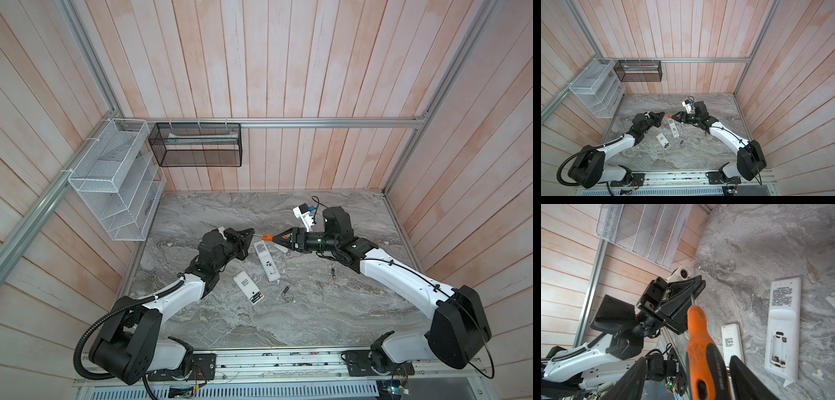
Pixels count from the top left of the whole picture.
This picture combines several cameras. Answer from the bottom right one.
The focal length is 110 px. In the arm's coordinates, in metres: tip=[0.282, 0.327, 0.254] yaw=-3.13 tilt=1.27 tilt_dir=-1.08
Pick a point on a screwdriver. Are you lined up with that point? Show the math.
Screwdriver: pixel (700, 333)
Spot straight below the gripper: (783, 365)
Offset right in the picture ≈ 0.017 m (measured parallel to the ground, though from here the point appears left of the landing spot)
Offset up in the picture ≈ 0.020 m
Picture right, in the arm's axes = (cos(yaw), sin(yaw)) = (cos(-3.13), sin(-3.13)) = (-1.000, -0.012)
Picture up, in the arm's axes = (-sin(yaw), cos(yaw)) = (0.012, -1.000)
Move = offset right × picture right + offset up × picture up = 0.017 × (-1.000, -0.012) + 0.020 × (0.012, -1.000) = (-0.017, -0.020) m
New position = tip + move = (0.282, 0.327) + (-0.017, -0.020) = (0.265, 0.307) m
Length of the move = √((-0.017)² + (-0.020)²) = 0.026 m
Lined up (within 0.02 m)? 0.026 ≥ 0.02, so no
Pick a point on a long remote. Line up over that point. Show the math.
Long remote: pixel (781, 314)
Spot straight below the gripper: (783, 365)
Offset right in the picture ≈ 0.029 m
Offset up in the picture ≈ 0.084 m
Picture right, in the arm's axes = (cos(yaw), sin(yaw)) = (cos(-3.13), sin(-3.13)) = (-1.000, -0.012)
Picture up, in the arm's axes = (-sin(yaw), cos(yaw)) = (0.012, -1.000)
Move = offset right × picture right + offset up × picture up = 0.029 × (-1.000, -0.012) + 0.084 × (0.012, -1.000) = (-0.028, -0.084) m
New position = tip + move = (0.282, 0.327) + (-0.028, -0.084) = (0.254, 0.243) m
Length of the move = √((-0.028)² + (-0.084)²) = 0.089 m
Lined up before the move (within 0.02 m)? 0.089 ≥ 0.02, so no
